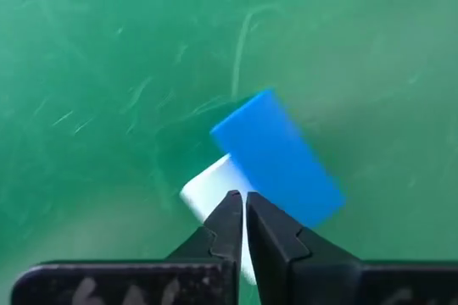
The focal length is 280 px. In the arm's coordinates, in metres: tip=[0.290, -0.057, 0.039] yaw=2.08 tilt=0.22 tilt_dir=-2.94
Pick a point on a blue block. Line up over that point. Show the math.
Blue block: at (257, 135)
Going straight down, the gripper lands at: (233, 180)
Gap right in the image: about 0.006 m
Gap up in the image: about 0.027 m
Image right, in the arm's axes = (cos(yaw), sin(yaw)) = (cos(2.08), sin(2.08)) = (-0.487, 0.873)
Image up, in the arm's axes = (-sin(yaw), cos(yaw)) = (-0.873, -0.487)
Move = gap right * image right + gap up * image up = 0.006 * (-0.487, 0.873) + 0.027 * (-0.873, -0.487) = (-0.026, -0.008) m
New position = tip + move = (0.290, -0.057) + (-0.026, -0.008) = (0.264, -0.065) m
Length of the move = sqrt((-0.026)^2 + (-0.008)^2) = 0.027 m
Lined up to begin with (within 0.02 m)? 0.027 >= 0.02, so no
